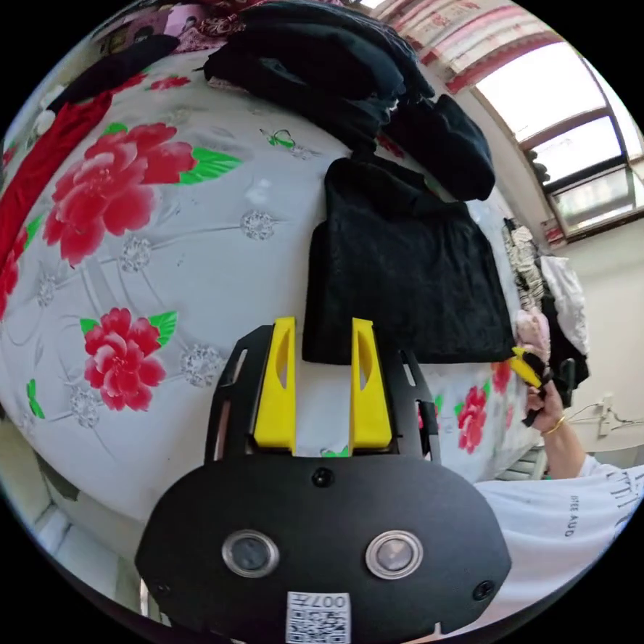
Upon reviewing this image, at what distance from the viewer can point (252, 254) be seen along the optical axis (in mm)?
194

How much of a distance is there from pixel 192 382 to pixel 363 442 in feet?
0.51

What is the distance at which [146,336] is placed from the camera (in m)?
0.14

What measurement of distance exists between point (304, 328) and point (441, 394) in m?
0.25

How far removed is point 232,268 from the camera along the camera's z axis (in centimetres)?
18.3

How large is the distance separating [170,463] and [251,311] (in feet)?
0.54

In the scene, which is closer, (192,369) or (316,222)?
(192,369)

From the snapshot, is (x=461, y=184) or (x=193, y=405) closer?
(x=193, y=405)

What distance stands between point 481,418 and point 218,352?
51.3 centimetres

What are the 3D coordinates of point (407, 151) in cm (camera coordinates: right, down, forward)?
(22.6, -45.7, 40.1)

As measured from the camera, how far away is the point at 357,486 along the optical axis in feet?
0.14

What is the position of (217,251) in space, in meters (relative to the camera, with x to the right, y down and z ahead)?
(-0.103, -0.069, 0.179)

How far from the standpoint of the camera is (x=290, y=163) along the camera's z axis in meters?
0.23

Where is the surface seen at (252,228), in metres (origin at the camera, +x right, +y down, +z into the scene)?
(-0.074, -0.099, 0.198)

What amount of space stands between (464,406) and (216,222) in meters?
0.48

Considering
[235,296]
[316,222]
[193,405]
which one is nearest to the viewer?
[193,405]

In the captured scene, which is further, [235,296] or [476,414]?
[476,414]

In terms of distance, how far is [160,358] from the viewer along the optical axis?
0.469ft

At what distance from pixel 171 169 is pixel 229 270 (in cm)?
15.7

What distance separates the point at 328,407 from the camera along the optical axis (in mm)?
203

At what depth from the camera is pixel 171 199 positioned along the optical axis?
0.522 feet

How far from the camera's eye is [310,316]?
0.21 metres

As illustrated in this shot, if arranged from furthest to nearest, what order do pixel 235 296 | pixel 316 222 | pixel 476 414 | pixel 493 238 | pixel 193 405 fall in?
pixel 493 238 → pixel 476 414 → pixel 316 222 → pixel 235 296 → pixel 193 405
